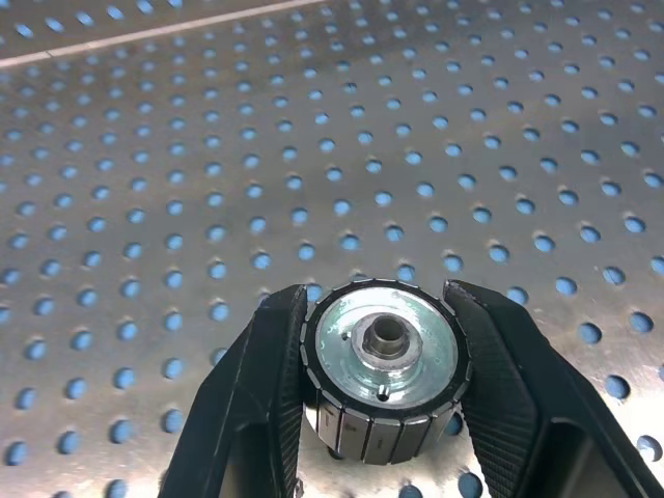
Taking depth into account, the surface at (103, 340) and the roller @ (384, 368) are 11.5cm apart.
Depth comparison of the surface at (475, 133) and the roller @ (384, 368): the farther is the surface at (475, 133).
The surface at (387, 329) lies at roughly 8.2cm from the camera.
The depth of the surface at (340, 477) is 11.6cm.
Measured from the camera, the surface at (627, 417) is 12.2cm away.
